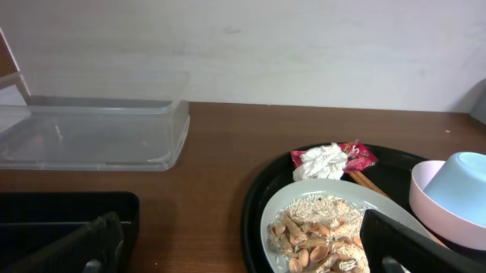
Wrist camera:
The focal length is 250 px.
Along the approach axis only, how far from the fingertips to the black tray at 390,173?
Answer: ~25.6 cm
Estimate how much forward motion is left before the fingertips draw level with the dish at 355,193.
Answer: ~19.3 cm
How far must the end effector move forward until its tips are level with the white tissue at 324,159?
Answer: ~24.6 cm
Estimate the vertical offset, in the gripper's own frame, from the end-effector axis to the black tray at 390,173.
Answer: down: 15.3 cm
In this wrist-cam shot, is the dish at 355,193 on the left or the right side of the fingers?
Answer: right
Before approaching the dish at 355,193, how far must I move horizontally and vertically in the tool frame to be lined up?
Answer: right: 15.1 cm / down: 14.2 cm
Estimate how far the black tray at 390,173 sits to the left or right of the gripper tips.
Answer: right: 23.6 cm
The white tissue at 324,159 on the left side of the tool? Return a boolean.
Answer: false
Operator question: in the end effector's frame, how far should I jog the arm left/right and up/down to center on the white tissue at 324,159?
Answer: right: 12.2 cm / down: 12.1 cm
